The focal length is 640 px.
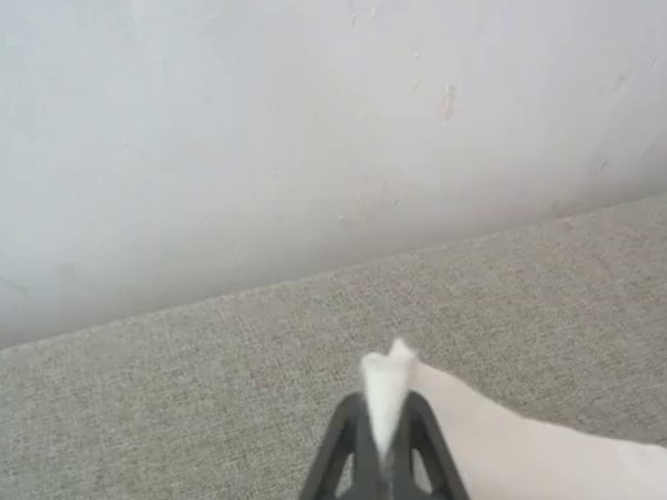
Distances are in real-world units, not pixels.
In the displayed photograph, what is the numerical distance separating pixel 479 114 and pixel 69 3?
20.9cm

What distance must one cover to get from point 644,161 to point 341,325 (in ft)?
1.010

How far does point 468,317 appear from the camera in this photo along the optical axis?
0.234 metres

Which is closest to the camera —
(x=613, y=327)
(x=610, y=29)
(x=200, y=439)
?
(x=200, y=439)

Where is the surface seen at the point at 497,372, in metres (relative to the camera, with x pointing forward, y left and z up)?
(0.213, -0.056, -0.042)

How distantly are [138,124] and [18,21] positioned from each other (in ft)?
0.209

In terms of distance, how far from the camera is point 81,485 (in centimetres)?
18.6

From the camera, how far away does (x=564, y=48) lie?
359 millimetres

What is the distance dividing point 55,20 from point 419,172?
19.8cm

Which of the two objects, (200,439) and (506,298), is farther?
(506,298)

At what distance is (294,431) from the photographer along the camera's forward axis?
196mm

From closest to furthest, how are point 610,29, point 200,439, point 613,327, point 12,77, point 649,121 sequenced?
point 200,439 < point 613,327 < point 12,77 < point 610,29 < point 649,121

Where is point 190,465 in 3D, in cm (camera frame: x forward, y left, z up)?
(18.9, 4.3, -6.5)

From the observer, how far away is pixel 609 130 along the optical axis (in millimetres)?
410

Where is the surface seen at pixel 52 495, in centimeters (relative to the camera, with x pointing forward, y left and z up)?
(18.4, 8.1, -7.1)

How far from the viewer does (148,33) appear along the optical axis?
300 mm

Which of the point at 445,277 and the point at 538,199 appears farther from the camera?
the point at 538,199

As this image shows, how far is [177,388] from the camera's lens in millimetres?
214

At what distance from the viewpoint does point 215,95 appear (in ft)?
1.075

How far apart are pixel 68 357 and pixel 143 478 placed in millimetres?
61

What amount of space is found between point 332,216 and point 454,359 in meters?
0.194

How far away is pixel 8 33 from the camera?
287 mm
